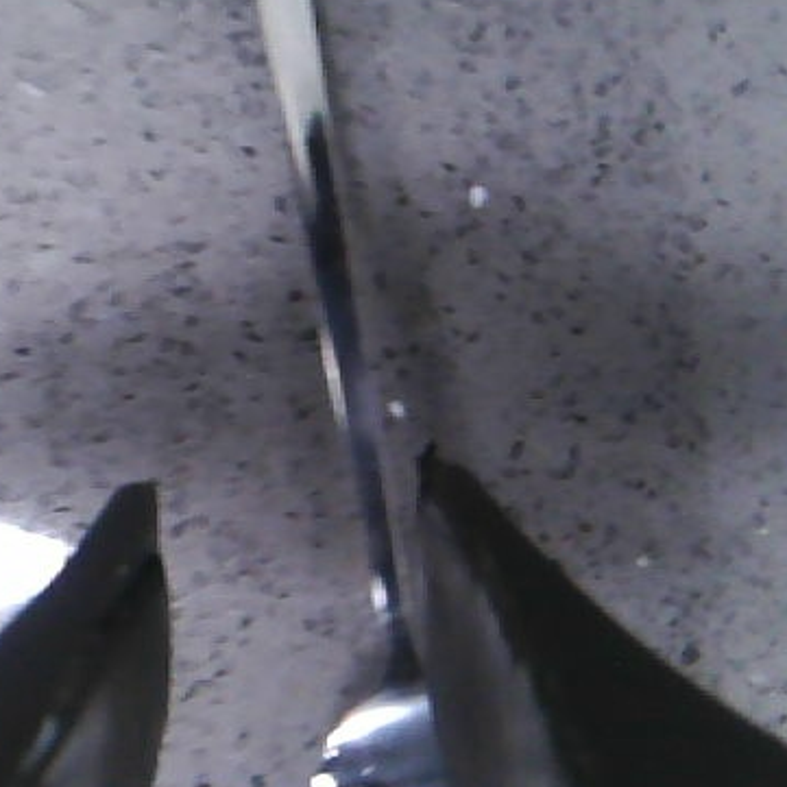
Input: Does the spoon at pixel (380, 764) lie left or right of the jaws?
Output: Right
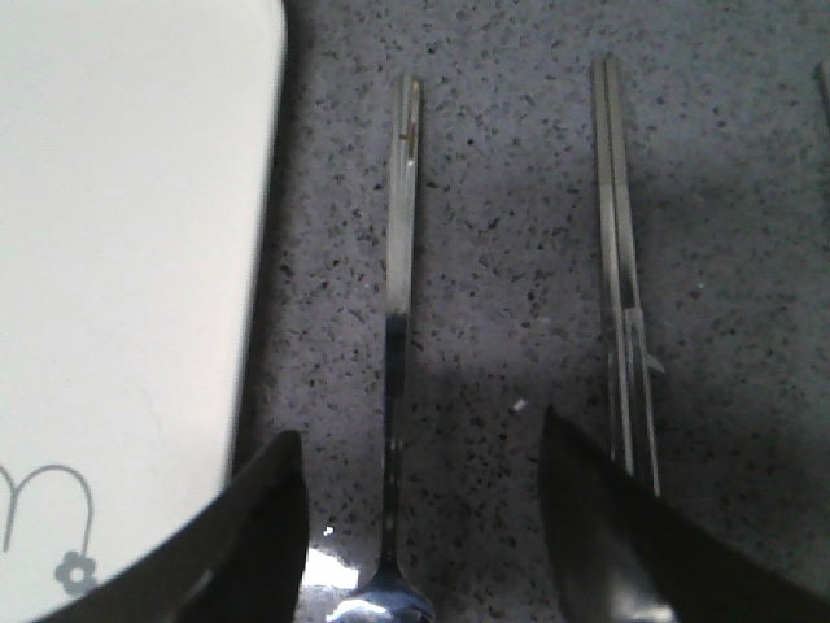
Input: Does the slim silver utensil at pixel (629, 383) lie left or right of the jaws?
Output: Right
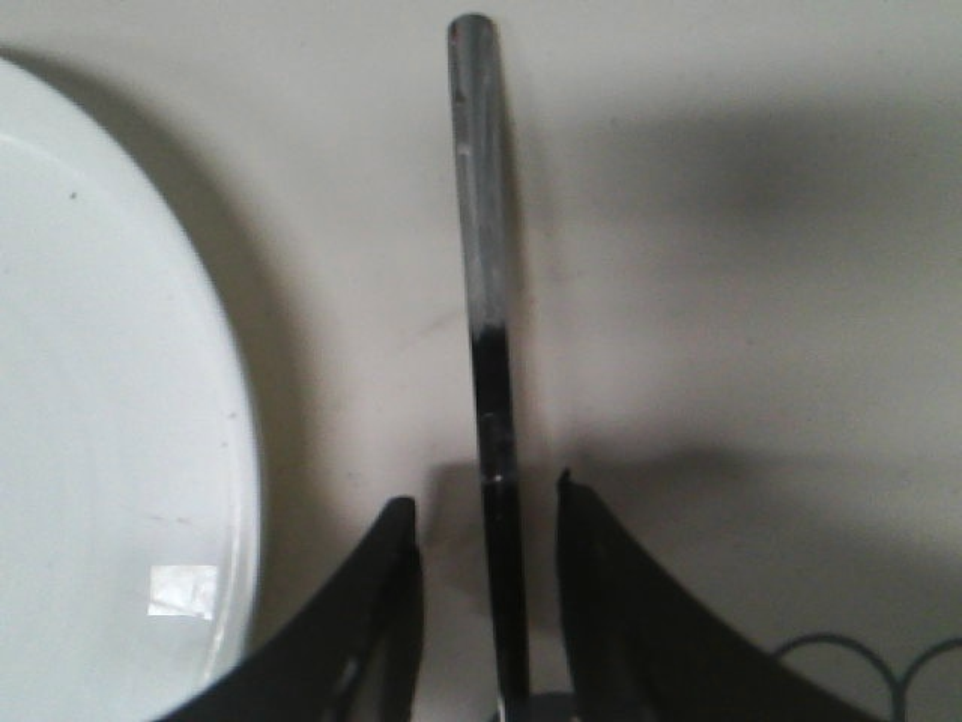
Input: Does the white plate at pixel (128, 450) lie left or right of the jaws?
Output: Left
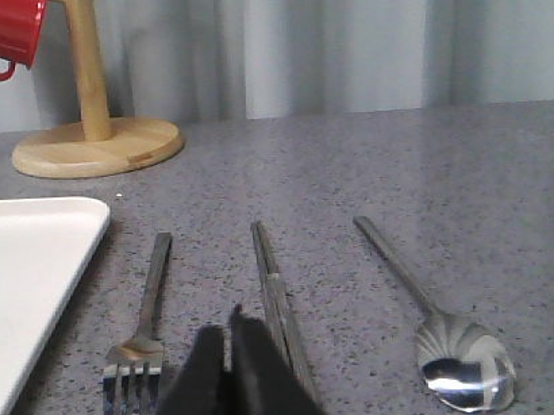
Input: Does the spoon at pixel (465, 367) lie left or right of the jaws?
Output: Right
